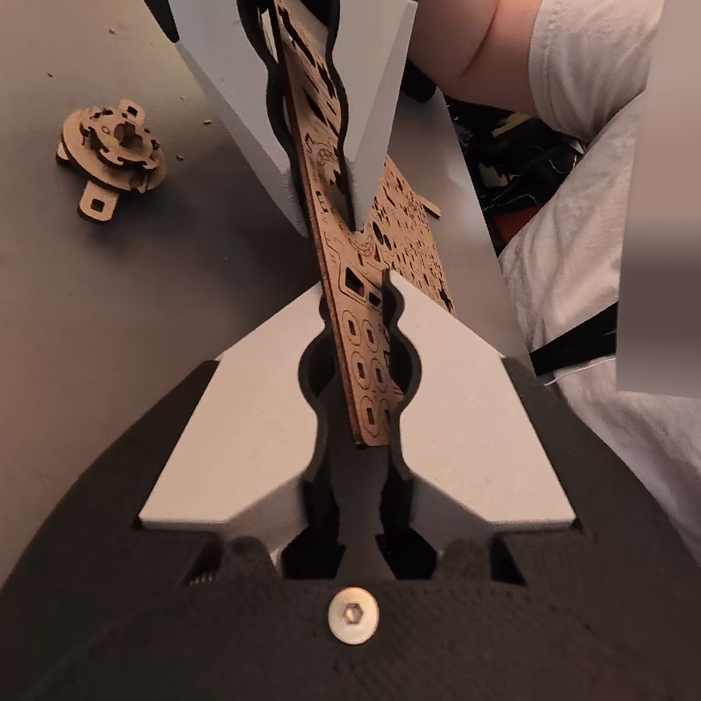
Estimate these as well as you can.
Comparing the wooden parts sheet at (362, 363) with the spot at pixel (534, 407), the nearer to the camera is the spot at pixel (534, 407).
The spot at pixel (457, 53) appears at a camera distance of 338 mm.
Of the spot at pixel (308, 470) and the spot at pixel (111, 138), the one nearer the lens is the spot at pixel (308, 470).
Between the wooden parts sheet at (362, 363) and the spot at pixel (445, 324), the distance is 25 mm.
The photo places the spot at pixel (420, 511) at a depth of 73 mm.
